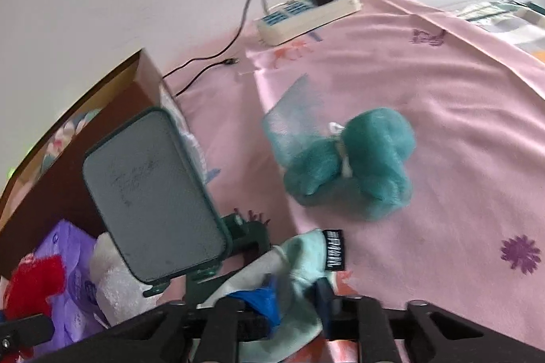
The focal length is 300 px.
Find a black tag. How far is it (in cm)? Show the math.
Position in the image: (334, 236)
Opposite edges: (333, 229), (335, 270)
Apparent span = √((335 - 333)² + (270 - 229)²) = 41 px
Real span ≈ 1.9 cm
Depth = focal length · real span / apparent span = 300 · 1.9 / 41 = 13.9 cm
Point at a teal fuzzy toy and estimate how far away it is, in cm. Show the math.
Position in the image: (354, 168)
Opposite edges: (264, 126), (409, 180)
Apparent span = √((409 - 264)² + (180 - 126)²) = 155 px
Real span ≈ 9.9 cm
Depth = focal length · real span / apparent span = 300 · 9.9 / 155 = 19.2 cm
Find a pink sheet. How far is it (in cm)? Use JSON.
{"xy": [514, 161], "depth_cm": 16.6}
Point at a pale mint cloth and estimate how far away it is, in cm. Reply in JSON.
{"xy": [296, 262], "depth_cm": 12.8}
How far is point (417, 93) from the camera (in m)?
0.237
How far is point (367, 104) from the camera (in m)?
0.252
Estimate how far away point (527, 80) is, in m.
0.195
